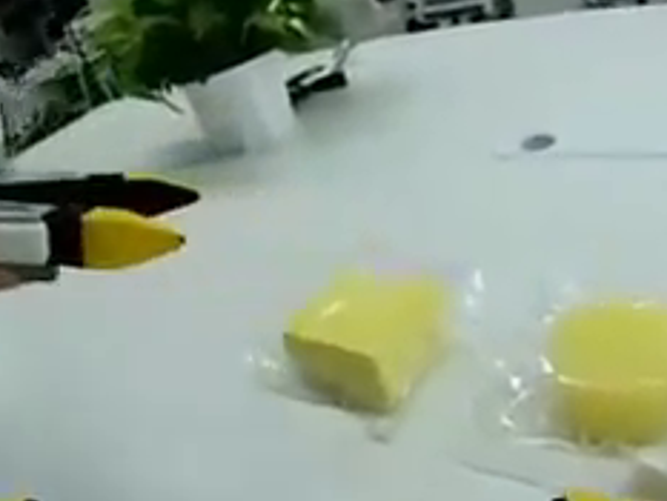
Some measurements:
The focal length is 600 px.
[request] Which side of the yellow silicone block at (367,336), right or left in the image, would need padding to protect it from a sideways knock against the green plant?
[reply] Left.
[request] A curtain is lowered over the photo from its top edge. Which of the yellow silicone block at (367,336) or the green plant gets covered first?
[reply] The green plant.
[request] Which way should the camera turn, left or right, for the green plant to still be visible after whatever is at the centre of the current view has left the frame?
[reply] Left.
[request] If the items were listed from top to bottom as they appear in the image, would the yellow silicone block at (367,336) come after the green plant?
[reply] Yes.
